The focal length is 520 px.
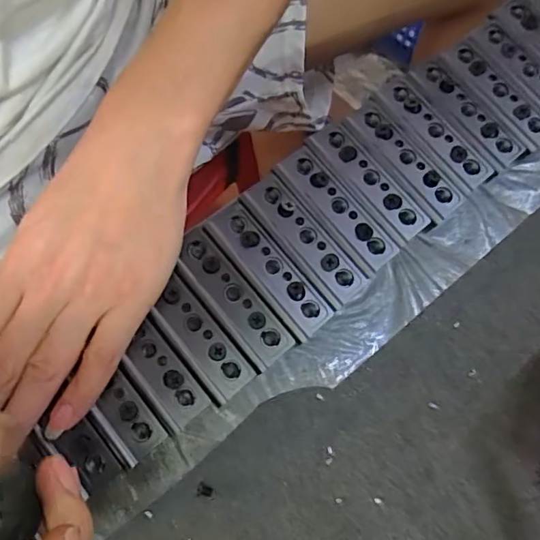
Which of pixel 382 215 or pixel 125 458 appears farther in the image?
pixel 382 215

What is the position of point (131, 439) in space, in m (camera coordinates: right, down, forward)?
(-0.073, 0.089, 0.274)

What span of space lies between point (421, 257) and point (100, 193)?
0.630ft

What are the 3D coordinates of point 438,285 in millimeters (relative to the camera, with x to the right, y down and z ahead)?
(103, 9, 317)

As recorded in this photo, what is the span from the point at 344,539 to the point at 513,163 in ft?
0.821

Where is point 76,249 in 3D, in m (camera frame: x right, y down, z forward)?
(-0.100, -0.010, 0.267)

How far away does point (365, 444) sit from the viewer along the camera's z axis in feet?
0.944

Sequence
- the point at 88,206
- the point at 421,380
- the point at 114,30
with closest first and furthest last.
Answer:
the point at 88,206 → the point at 421,380 → the point at 114,30

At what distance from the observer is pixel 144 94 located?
0.890 feet

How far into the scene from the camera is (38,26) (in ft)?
1.296

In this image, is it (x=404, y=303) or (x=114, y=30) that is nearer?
(x=404, y=303)

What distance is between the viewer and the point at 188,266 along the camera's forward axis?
0.300 metres

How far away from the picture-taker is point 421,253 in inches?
12.73

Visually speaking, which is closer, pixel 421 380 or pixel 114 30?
pixel 421 380

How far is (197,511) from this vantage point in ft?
0.897

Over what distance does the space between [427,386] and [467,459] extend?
1.74 inches

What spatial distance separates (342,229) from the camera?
0.313 metres

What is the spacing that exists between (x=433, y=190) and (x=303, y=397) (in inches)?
5.92

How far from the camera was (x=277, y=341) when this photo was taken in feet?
0.961

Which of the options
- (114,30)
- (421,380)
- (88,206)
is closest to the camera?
(88,206)

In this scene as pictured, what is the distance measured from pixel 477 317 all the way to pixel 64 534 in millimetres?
244

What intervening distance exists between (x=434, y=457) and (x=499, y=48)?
271 millimetres

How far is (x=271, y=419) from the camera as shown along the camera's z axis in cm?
28.9
